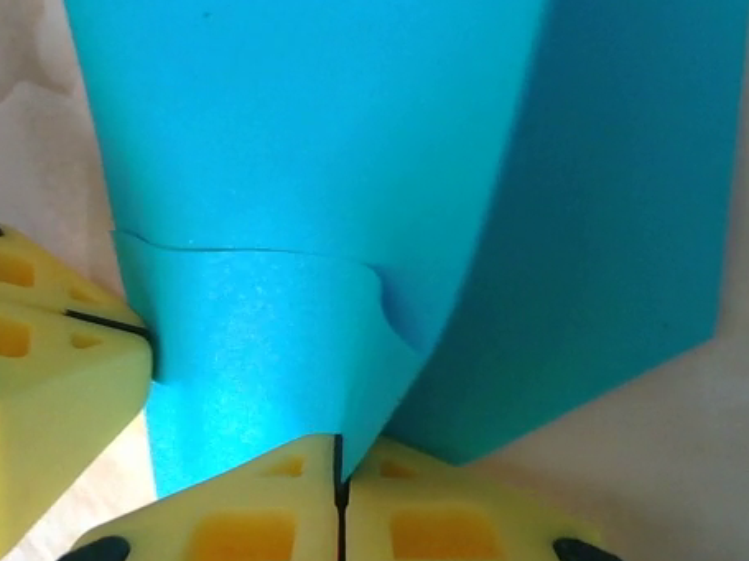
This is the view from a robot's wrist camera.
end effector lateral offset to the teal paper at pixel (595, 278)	2.6 centimetres right.
